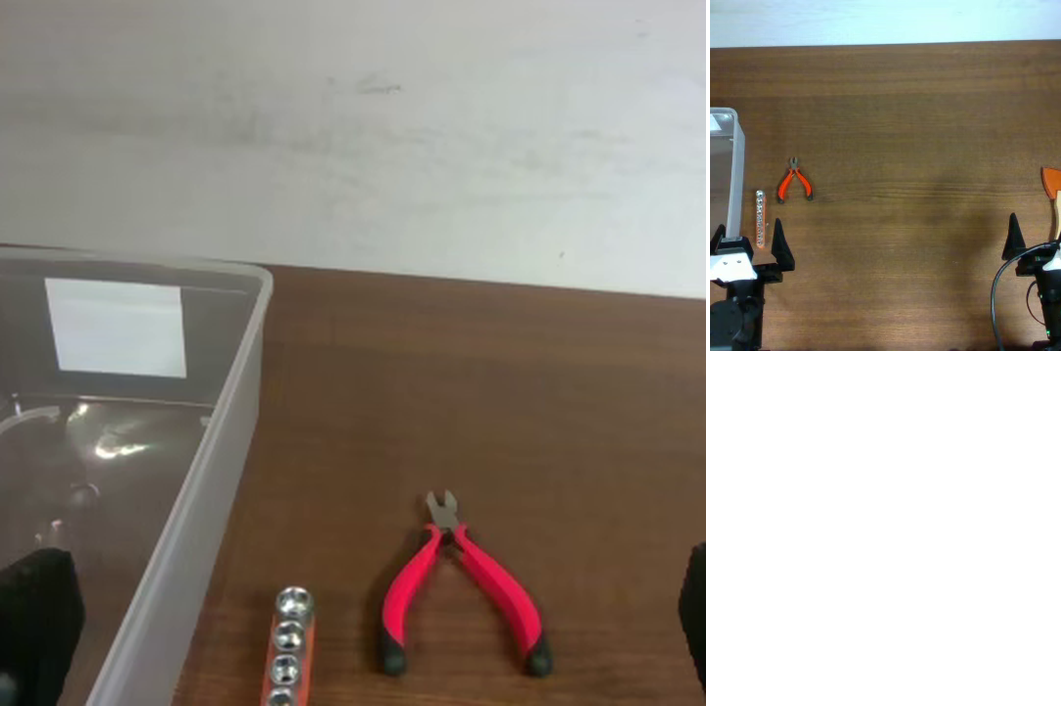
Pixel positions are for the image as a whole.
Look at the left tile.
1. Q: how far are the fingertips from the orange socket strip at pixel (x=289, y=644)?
about 185mm
